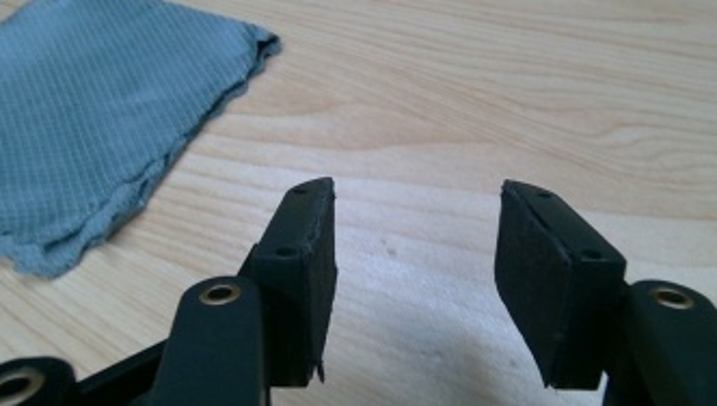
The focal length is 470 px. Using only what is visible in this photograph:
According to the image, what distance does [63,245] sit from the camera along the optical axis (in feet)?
0.51

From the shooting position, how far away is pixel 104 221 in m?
0.16

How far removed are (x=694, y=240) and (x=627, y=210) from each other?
20 millimetres

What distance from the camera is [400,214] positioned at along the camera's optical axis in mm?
150

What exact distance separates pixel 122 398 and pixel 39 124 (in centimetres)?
16.9

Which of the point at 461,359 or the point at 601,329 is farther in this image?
the point at 461,359

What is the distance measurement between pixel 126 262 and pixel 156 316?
23mm

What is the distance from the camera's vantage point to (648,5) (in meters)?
0.20

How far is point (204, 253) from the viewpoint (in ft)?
0.49

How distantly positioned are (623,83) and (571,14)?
4.6 cm

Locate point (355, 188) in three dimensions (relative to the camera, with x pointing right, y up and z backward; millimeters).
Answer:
(-1, 5, -158)

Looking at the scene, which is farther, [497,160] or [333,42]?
[333,42]

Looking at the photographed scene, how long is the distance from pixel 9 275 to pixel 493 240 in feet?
0.50

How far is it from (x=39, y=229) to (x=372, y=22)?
15.2cm

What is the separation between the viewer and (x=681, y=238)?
0.13 metres

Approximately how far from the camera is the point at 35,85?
0.682 feet

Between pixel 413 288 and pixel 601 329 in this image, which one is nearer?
pixel 601 329

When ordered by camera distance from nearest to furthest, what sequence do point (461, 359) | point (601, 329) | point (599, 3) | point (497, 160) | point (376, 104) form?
point (601, 329) < point (461, 359) < point (497, 160) < point (376, 104) < point (599, 3)

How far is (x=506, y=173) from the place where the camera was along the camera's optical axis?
0.15m

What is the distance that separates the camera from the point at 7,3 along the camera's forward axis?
0.824 feet

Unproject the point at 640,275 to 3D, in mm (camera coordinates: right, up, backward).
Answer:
(80, -21, -129)

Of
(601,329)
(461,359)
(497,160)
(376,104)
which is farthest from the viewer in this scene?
(376,104)

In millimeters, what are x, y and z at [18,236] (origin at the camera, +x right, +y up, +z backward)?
(-113, -11, -161)
